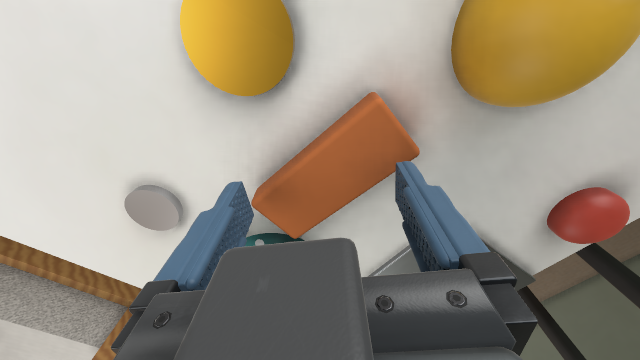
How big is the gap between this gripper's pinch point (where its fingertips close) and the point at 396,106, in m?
0.079

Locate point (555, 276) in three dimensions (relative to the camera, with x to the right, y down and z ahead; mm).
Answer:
(1352, 554, 1407)

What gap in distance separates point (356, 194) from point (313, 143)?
0.158ft

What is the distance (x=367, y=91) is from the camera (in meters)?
0.165

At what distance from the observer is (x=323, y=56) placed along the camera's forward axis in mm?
154

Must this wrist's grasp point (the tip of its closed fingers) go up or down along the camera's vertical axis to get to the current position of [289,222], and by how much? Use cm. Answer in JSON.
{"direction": "down", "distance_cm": 2.7}

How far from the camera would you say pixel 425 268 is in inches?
4.23

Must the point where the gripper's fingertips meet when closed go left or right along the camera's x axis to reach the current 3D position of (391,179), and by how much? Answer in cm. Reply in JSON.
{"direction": "right", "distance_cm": 5.8}

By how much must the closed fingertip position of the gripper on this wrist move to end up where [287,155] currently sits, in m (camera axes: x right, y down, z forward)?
(-0.025, -0.026, 0.032)

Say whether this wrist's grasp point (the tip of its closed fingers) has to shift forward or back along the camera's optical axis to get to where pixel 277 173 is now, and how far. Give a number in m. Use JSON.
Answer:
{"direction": "forward", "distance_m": 0.029}

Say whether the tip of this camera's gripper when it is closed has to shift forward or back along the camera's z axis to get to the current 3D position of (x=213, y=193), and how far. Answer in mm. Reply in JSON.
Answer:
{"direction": "forward", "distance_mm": 51}

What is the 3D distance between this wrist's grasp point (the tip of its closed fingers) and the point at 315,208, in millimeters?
31

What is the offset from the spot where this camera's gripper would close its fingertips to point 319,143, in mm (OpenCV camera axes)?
(0, -31, 5)

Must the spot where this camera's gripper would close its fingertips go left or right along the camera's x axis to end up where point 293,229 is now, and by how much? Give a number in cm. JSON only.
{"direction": "left", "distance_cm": 2.1}

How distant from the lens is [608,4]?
4.08 inches

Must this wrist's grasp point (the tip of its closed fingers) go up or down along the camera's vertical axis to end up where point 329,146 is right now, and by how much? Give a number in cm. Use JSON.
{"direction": "up", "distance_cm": 2.8}

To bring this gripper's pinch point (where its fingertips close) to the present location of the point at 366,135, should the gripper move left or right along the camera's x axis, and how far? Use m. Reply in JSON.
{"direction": "right", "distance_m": 0.029}

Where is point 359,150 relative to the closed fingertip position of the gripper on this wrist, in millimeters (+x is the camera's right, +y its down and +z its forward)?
(26, -26, 2)

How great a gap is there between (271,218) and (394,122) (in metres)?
0.113

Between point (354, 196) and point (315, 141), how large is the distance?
0.160 feet
